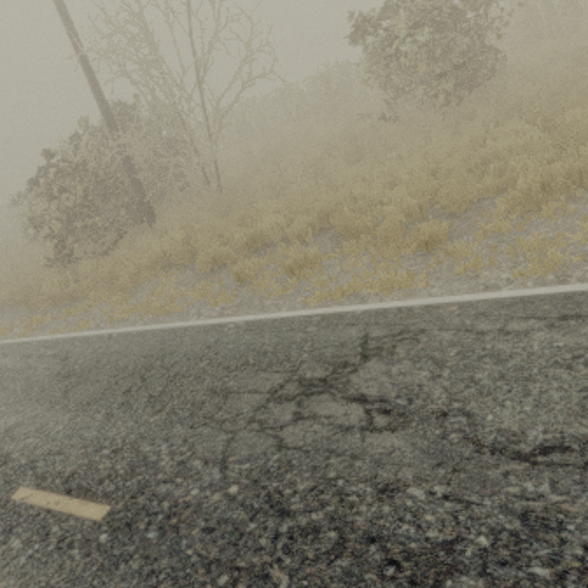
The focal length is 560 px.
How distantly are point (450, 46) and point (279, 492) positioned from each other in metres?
11.6

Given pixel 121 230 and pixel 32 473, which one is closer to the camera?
pixel 32 473

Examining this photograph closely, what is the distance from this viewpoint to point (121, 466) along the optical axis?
5.32 meters

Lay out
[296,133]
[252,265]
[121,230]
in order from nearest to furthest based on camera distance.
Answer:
1. [252,265]
2. [121,230]
3. [296,133]

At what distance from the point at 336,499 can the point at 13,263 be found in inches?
705

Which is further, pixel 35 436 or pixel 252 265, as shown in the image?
pixel 252 265

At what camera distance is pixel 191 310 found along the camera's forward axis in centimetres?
925

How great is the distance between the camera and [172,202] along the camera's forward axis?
57.2ft

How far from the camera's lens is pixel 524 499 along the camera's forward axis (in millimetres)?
3663

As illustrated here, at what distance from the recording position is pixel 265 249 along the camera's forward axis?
10.9 meters

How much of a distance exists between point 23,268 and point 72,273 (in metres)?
3.40

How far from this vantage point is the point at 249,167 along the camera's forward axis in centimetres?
1826

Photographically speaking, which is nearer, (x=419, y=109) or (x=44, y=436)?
(x=44, y=436)

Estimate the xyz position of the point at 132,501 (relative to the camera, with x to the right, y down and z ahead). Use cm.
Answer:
(-146, 188, 476)

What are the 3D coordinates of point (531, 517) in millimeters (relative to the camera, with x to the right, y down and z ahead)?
(1378, 1342, 3532)

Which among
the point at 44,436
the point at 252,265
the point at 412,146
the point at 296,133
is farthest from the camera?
the point at 296,133

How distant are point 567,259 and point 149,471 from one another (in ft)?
16.0

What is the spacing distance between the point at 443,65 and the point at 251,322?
7.51 m

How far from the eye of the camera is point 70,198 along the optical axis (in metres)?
14.3

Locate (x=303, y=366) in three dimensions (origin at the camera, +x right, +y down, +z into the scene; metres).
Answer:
(0.07, 0.79, 6.02)

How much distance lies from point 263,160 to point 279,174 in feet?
3.50

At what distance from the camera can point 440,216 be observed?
30.2 feet

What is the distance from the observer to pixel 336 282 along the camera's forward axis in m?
8.28
